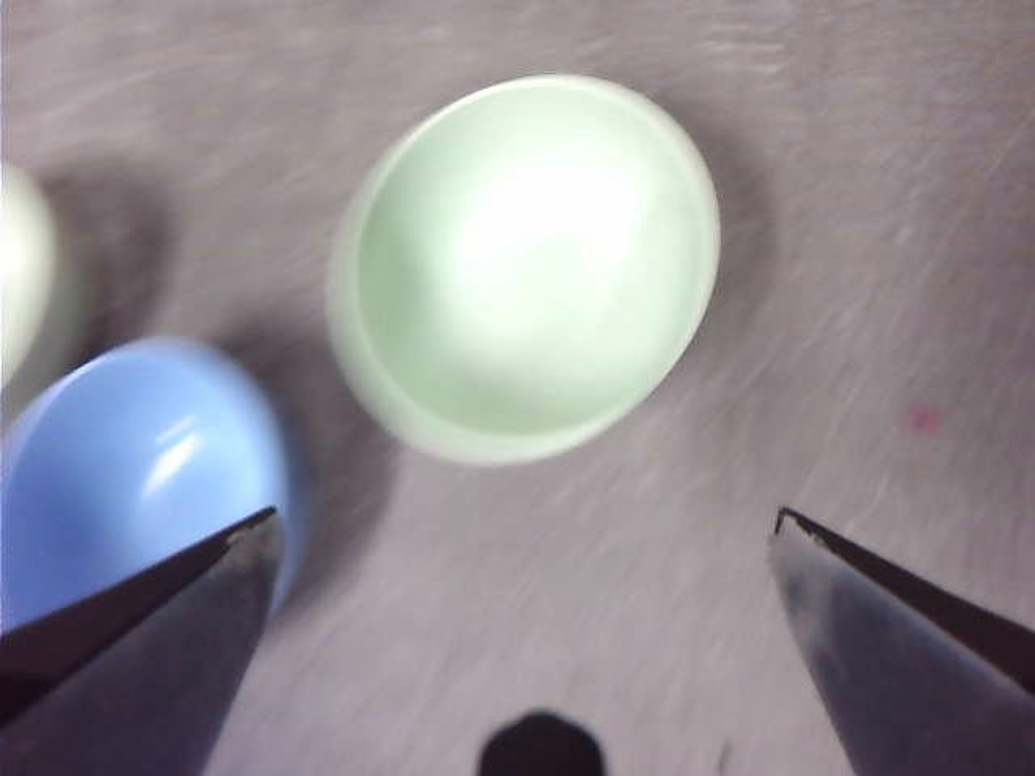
1. For my lab report, what is the width of the green bowl at (526,254)?
[A] 3.6in
[B] 6.7in
[C] 2.0in
[B] 6.7in
2. What depth would a depth sensor at the camera report for the blue bowl at (152,448)?
[A] 13.0in
[B] 27.8in
[C] 6.1in
[A] 13.0in
3. What's the distance to the green bowl at (526,254) from the camera position?
[A] 34.4in
[B] 12.0in
[C] 20.3in
[B] 12.0in
